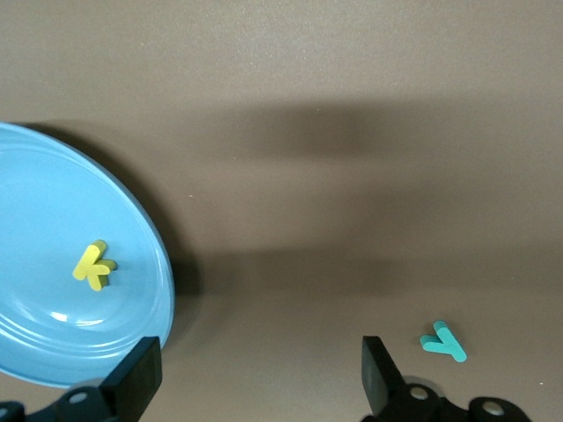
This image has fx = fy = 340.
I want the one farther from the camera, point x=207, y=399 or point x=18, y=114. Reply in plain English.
Point x=207, y=399 is more distant.
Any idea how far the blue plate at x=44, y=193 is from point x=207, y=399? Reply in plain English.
Roughly 20.3 cm.
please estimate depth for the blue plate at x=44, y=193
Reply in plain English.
Around 22.0 cm.
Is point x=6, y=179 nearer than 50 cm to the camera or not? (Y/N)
Y
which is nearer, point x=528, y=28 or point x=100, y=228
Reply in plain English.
Point x=528, y=28 is closer.
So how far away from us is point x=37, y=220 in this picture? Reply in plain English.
22.8 cm, roughly.
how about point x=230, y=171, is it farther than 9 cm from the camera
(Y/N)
Y
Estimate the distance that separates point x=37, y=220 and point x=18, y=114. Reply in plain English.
My estimate is 6.8 cm.
